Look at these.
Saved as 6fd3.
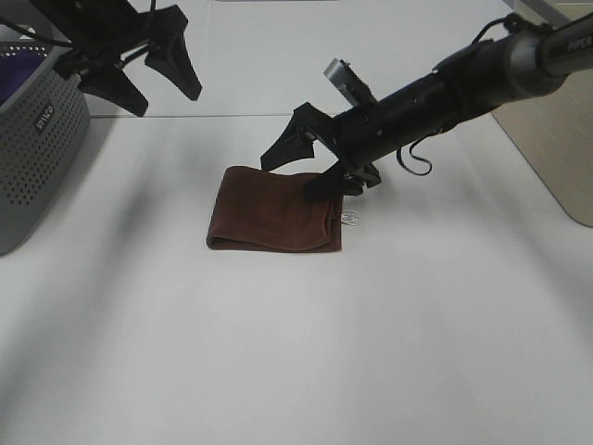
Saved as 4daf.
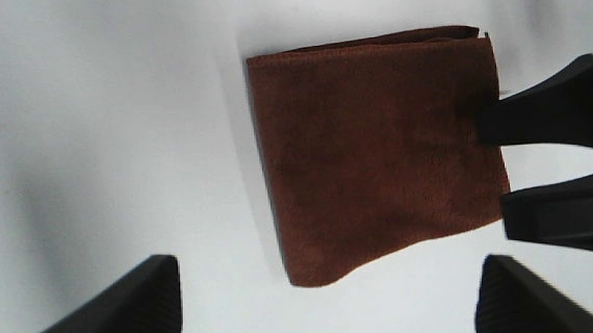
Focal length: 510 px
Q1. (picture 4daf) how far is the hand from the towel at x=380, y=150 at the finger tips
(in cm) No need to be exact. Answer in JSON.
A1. {"value_cm": 19}

